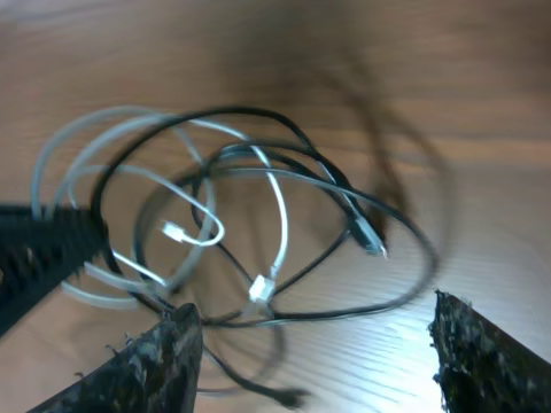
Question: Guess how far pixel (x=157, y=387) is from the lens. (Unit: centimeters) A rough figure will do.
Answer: That's 8 cm.

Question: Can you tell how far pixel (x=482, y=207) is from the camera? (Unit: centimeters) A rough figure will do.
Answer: Depth: 22 cm.

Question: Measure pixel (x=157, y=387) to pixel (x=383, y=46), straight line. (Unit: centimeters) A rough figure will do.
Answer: They're about 25 cm apart.

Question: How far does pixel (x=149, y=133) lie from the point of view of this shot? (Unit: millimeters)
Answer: It's roughly 411 mm from the lens.

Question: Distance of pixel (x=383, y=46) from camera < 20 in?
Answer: yep

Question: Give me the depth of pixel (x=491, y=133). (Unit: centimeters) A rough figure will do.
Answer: The depth is 21 cm.

